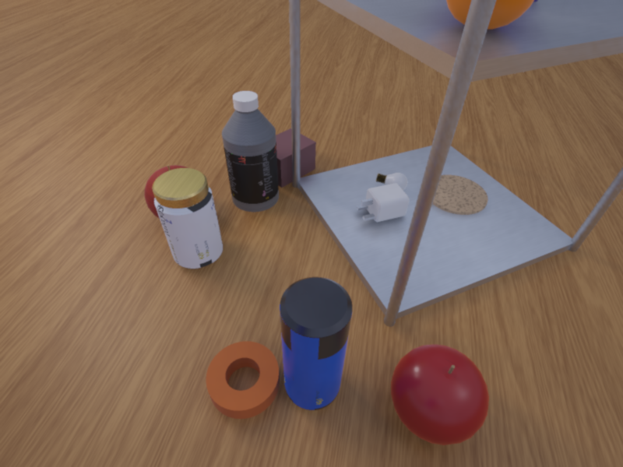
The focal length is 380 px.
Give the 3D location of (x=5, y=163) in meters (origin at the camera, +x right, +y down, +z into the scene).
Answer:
(-0.498, -0.113, 0.619)

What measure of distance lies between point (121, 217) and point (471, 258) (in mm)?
472

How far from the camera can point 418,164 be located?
24.38 inches

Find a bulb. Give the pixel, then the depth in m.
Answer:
(392, 179), 0.549 m

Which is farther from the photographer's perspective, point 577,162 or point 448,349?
point 577,162

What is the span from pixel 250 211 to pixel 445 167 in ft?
1.048

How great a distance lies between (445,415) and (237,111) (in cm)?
39.0

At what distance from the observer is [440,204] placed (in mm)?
541

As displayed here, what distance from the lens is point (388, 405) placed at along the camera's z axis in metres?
0.355

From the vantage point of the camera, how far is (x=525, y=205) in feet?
1.801

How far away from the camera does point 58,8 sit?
1250mm

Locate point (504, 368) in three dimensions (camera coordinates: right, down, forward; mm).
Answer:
(194, 136, 383)

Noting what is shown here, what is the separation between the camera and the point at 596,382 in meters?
0.375

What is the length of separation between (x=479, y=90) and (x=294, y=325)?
81.1 centimetres

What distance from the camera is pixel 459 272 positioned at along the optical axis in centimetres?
45.7

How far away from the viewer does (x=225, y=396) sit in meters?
0.339

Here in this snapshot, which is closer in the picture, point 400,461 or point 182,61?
point 400,461

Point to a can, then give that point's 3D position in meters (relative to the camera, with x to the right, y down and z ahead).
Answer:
(314,340), at (0.002, 0.073, 0.261)

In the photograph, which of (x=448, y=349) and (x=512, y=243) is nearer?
(x=448, y=349)

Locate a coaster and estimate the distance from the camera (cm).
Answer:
(459, 195), 55.6 cm
